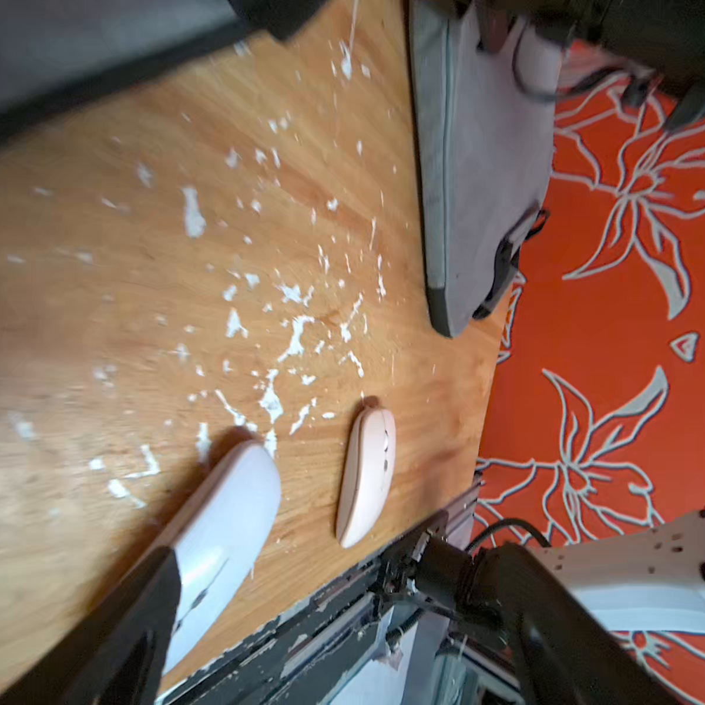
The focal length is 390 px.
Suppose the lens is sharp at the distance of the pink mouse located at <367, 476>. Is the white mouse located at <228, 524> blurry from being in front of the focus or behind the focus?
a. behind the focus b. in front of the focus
b
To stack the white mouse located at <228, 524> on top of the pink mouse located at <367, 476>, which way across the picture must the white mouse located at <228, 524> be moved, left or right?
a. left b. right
b
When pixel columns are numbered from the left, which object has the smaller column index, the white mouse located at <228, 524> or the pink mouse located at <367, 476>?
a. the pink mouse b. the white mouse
b
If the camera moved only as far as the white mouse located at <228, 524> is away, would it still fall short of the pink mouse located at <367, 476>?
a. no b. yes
b
